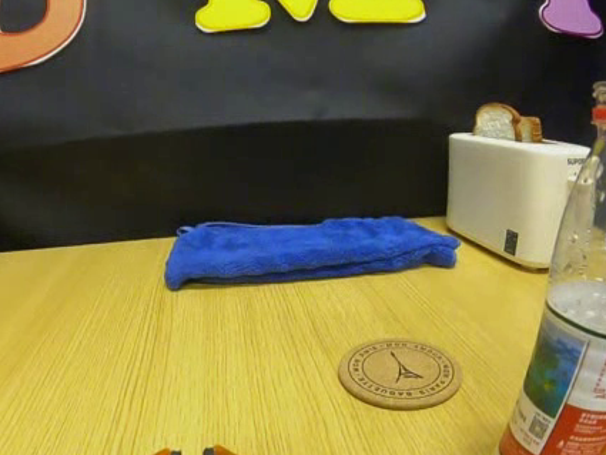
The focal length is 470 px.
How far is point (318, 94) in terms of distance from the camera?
0.617 metres

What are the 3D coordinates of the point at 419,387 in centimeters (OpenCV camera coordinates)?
(8.4, 11.8, 28.5)

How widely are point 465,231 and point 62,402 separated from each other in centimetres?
54.0

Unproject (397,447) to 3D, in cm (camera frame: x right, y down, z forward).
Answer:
(6.1, 13.8, 23.0)

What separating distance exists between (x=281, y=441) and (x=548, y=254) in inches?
15.96

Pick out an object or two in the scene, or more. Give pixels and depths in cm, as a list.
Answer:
- coaster (399,374): 30.1 cm

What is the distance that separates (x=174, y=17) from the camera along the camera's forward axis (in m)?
0.581

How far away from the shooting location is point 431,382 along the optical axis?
28.9 cm

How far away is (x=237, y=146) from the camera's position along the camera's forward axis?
62.1cm

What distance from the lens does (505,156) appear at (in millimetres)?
495

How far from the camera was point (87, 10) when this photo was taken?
1.863 ft

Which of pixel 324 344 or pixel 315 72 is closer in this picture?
pixel 324 344

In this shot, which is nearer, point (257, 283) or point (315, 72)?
point (257, 283)

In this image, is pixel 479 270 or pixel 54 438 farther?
pixel 479 270

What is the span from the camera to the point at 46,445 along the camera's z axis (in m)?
0.207

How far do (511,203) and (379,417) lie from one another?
1.166 ft

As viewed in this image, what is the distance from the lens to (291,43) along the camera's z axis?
601 millimetres

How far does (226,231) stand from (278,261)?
0.122m
